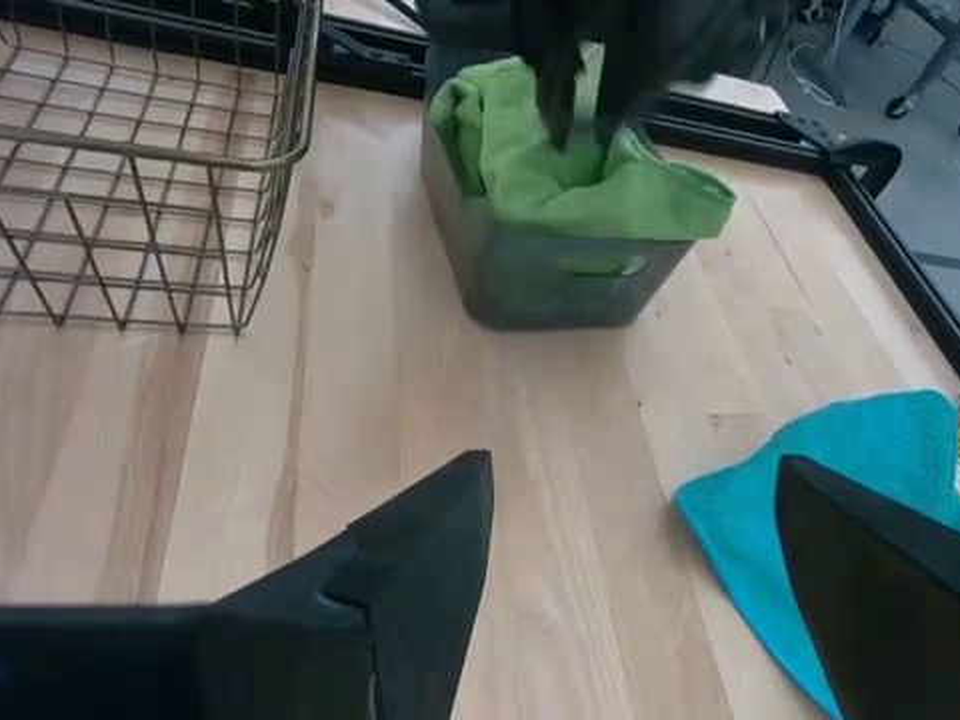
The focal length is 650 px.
Input: To centre the teal cloth at (883,439) in the photo, should the camera be panned right or left?
Output: right
Input: If the right half of the photo were blacked out, could you still see the part of the teal cloth at (883,439)?
Output: no
